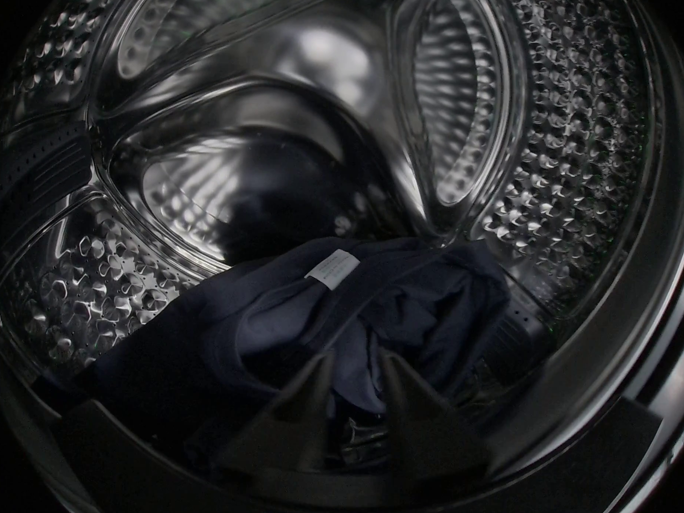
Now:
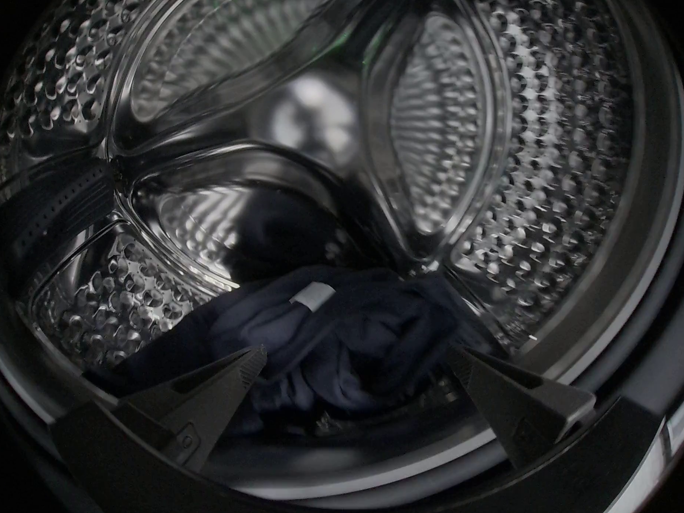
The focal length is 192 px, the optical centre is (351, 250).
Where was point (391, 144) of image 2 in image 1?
[418, 94]
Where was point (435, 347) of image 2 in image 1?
[483, 326]
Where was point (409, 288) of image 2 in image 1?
[448, 258]
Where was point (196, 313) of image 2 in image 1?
[181, 300]
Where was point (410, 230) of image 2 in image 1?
[432, 198]
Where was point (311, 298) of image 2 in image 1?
[330, 273]
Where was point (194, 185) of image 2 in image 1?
[185, 143]
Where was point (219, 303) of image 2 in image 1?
[209, 285]
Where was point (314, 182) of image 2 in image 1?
[328, 135]
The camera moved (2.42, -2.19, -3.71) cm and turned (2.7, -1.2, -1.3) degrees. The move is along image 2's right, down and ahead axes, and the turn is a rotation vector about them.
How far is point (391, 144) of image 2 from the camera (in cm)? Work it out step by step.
Same point in image 1: (418, 94)
Lens distortion: too large to triangulate
Estimated depth ≈ 17.5 cm
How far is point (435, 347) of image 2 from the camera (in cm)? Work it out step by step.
Same point in image 1: (483, 326)
Lens distortion: too large to triangulate
Estimated depth ≈ 15.3 cm
